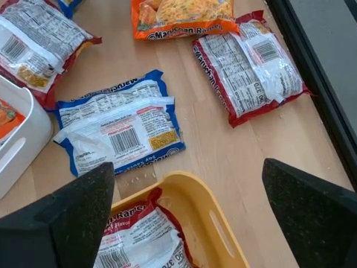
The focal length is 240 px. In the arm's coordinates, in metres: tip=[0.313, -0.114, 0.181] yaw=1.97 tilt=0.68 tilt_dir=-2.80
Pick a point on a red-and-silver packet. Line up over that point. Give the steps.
Red-and-silver packet: pixel (136, 238)
Where the gripper would land: (165, 198)
Gap right in the picture ≈ -0.030 m
Gap up in the picture ≈ -0.040 m
Picture right, in the arm's axes = (cos(yaw), sin(yaw)) = (cos(1.97), sin(1.97)) = (-0.389, 0.921)
Picture up, in the arm's axes = (-sin(yaw), cos(yaw)) = (-0.921, -0.389)
Move = gap right × picture right + gap up × picture up = -0.030 × (-0.389, 0.921) + (-0.040) × (-0.921, -0.389) = (0.049, -0.012) m
New position = tip + move = (0.313, -0.114) + (0.049, -0.012) = (0.362, -0.126) m
Distance to move = √(0.049² + (-0.012)²) = 0.050 m
Lined up before the move (within 0.02 m)? 0.050 ≥ 0.02, so no
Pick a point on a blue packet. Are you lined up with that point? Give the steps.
Blue packet: pixel (119, 127)
Where the gripper would land: (165, 198)
Gap right in the picture ≈ -0.054 m
Gap up in the picture ≈ 0.077 m
Picture right, in the arm's axes = (cos(yaw), sin(yaw)) = (cos(1.97), sin(1.97)) = (-0.389, 0.921)
Picture up, in the arm's axes = (-sin(yaw), cos(yaw)) = (-0.921, -0.389)
Move = gap right × picture right + gap up × picture up = -0.054 × (-0.389, 0.921) + 0.077 × (-0.921, -0.389) = (-0.050, -0.080) m
New position = tip + move = (0.313, -0.114) + (-0.050, -0.080) = (0.263, -0.194) m
Distance to move = √((-0.050)² + (-0.080)²) = 0.094 m
Lined up (within 0.02 m)? 0.094 ≥ 0.02, so no
